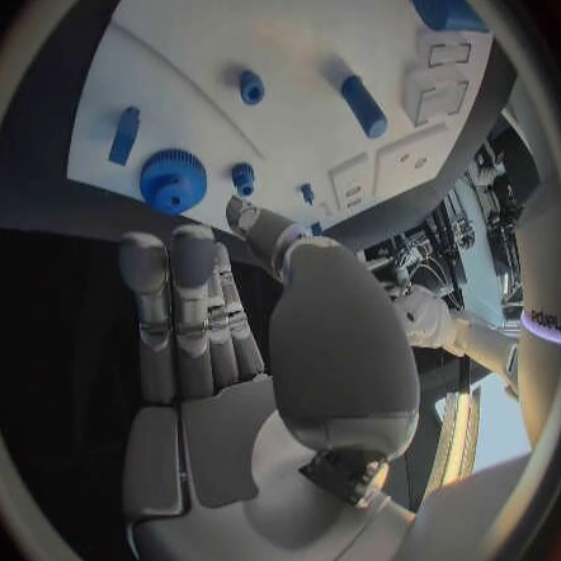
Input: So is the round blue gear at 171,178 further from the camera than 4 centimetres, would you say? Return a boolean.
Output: true
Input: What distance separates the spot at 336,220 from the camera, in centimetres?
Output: 33.1 centimetres from the camera.
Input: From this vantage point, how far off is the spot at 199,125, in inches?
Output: Maybe 3.8 inches.
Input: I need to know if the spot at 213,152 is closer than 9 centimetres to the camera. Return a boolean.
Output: false
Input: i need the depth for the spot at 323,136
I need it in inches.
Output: Close to 5.3 inches.
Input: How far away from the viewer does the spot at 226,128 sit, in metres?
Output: Approximately 0.107 metres.
